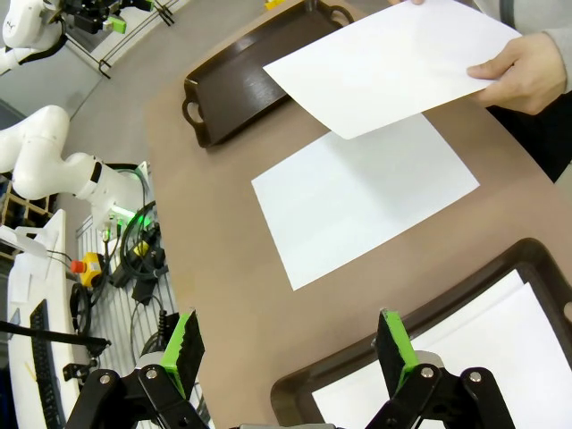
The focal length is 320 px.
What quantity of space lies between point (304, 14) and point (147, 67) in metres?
3.052

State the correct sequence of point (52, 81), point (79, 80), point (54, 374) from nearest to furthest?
point (54, 374), point (52, 81), point (79, 80)

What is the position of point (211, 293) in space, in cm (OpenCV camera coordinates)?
(-12.3, 11.1, 49.8)

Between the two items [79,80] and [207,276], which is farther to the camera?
[79,80]

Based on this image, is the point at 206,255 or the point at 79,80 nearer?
the point at 206,255

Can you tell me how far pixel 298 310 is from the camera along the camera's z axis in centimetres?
42.7

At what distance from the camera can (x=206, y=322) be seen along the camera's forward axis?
482mm

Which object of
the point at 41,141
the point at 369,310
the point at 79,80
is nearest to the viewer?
the point at 369,310

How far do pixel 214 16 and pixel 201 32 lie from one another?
25.9 cm

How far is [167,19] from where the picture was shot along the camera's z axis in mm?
3228

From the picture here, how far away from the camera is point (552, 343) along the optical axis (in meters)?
0.265

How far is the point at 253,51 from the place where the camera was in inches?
26.98

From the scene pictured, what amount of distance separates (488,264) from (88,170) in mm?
854

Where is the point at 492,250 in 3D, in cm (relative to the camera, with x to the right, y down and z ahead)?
(25.3, 3.3, 34.4)

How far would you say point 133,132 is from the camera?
255.0cm

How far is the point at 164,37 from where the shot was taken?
10.392 feet

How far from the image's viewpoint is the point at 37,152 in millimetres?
565

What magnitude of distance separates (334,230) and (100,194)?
64.6 cm

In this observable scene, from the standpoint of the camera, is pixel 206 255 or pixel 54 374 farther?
pixel 54 374

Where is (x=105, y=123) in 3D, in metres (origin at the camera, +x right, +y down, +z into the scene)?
(-1.957, -1.071, 2.939)

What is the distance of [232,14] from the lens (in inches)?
105.14

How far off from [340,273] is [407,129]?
0.239m
